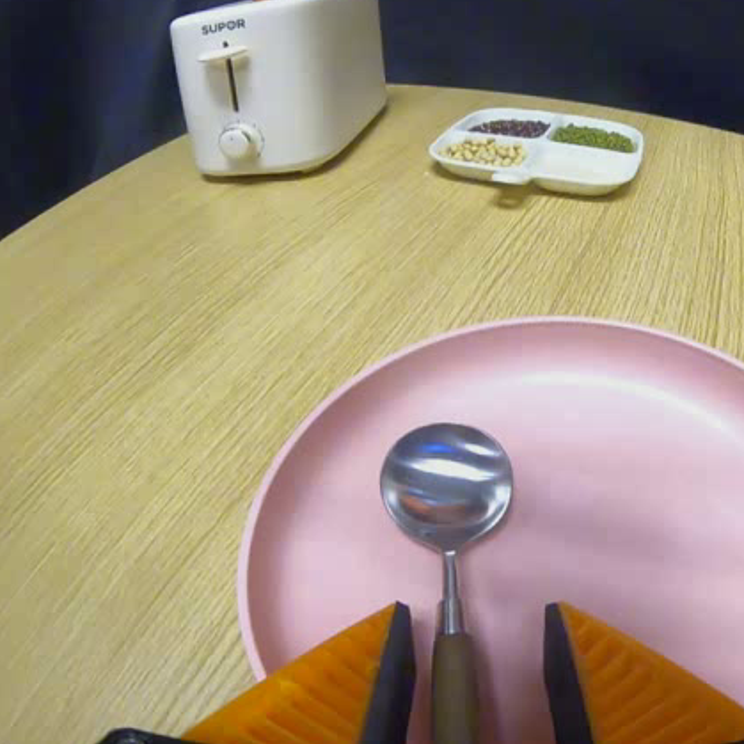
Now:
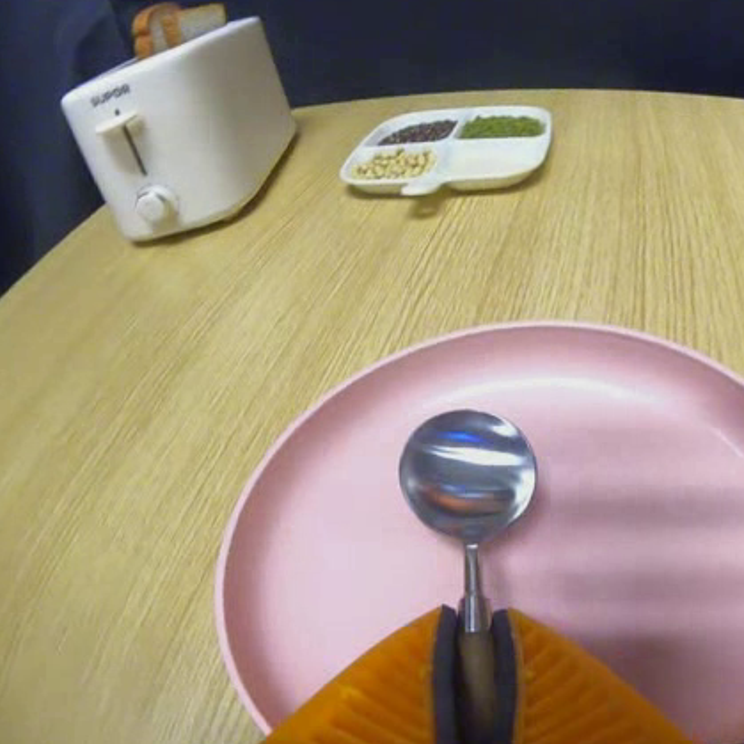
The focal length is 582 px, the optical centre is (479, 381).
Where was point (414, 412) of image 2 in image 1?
[481, 389]
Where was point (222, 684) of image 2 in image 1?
[220, 635]
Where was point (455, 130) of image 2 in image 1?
[547, 132]
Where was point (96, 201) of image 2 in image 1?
[176, 130]
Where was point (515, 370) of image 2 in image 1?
[591, 366]
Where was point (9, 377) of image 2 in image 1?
[46, 283]
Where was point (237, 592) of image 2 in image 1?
[267, 535]
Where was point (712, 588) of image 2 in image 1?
[741, 610]
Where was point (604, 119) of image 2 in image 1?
[694, 152]
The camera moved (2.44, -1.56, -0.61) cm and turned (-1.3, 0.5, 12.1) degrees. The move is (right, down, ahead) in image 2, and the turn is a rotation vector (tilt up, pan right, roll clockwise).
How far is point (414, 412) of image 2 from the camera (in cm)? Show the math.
Same point in image 1: (481, 389)
Lens distortion: small
Without the rotation = (481, 389) rotated by (1.3, -0.5, -12.1) degrees = (476, 376)
Disparity in x = 476 - 414 = 62 px
Pixels from centre = 476 - 479 = -3 px
Depth = (focal length × move right - pixels from centre × move ahead) / disparity = (582 × 2.44 - (-3) × (-0.61)) / 62 = (1420.08 - 1.83) / 62 = 1418.25 / 62 = 22.9 cm
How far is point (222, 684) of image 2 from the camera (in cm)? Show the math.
Same point in image 1: (220, 635)
Lens distortion: too large to triangulate
Depth by eye ≈ 15.4 cm
